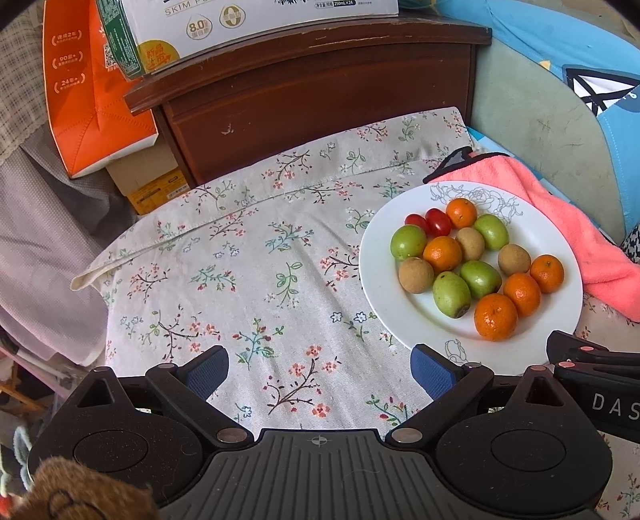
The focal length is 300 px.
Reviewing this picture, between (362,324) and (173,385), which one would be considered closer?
(173,385)

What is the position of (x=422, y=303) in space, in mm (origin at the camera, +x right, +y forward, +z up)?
(77, 218, -20)

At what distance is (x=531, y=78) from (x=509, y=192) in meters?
0.195

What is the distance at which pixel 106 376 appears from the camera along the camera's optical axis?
0.076 metres

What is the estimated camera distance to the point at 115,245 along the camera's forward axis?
0.313 meters

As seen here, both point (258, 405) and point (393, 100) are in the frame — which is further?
point (393, 100)

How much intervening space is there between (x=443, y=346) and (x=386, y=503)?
167 mm

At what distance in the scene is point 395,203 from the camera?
0.904 feet

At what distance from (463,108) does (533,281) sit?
14.05 inches

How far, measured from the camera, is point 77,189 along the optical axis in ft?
1.118

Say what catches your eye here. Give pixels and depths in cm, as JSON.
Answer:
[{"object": "printed cardboard box", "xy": [256, 24], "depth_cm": 25.3}]

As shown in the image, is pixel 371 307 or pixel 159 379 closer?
pixel 159 379

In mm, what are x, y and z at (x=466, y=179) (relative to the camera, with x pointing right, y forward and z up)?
(155, 279, 103)

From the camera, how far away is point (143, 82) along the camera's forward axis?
241mm

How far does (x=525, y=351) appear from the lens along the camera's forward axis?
0.559 ft

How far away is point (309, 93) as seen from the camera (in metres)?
0.307

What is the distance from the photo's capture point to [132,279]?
29.3 centimetres

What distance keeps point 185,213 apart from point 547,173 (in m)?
0.485
